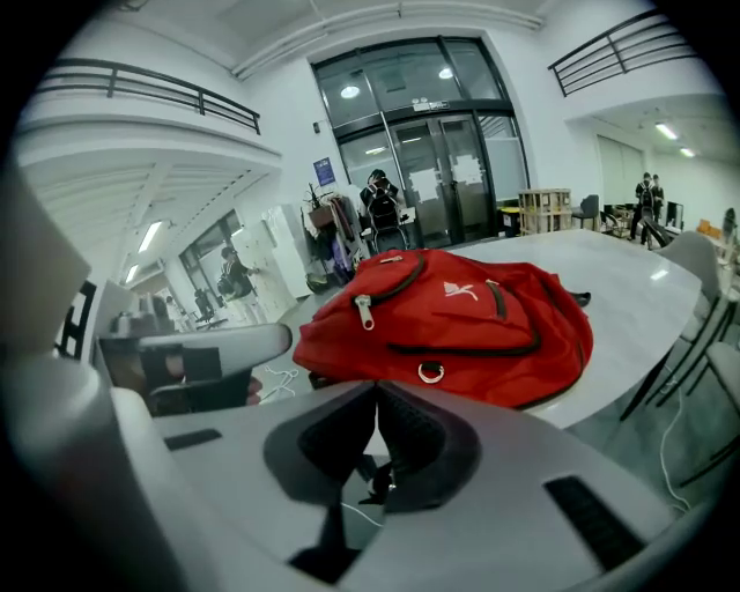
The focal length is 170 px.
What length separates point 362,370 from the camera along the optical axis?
0.220m

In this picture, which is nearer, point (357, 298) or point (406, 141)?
point (357, 298)

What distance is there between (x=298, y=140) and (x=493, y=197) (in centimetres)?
366.3

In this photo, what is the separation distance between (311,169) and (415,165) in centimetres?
181.6

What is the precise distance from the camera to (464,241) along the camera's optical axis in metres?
3.195

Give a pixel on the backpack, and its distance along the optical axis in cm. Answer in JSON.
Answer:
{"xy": [463, 313], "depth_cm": 21.0}

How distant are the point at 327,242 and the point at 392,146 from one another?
207.7 centimetres

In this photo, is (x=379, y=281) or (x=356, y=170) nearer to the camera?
(x=379, y=281)

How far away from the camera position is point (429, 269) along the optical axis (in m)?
0.313

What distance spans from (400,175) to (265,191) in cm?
251.4

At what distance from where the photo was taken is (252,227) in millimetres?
2634

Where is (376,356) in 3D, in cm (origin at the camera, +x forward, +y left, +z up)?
(22.5, 0.1, -8.2)

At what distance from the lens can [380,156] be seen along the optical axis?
264.2 cm

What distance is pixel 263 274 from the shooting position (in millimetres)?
3012

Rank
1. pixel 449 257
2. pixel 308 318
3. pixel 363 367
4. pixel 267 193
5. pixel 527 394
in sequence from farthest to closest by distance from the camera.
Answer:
pixel 267 193 > pixel 308 318 > pixel 449 257 > pixel 363 367 > pixel 527 394

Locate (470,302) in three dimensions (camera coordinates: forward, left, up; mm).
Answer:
(224, -128, -10)

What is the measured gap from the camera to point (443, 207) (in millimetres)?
2958

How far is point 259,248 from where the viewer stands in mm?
2782
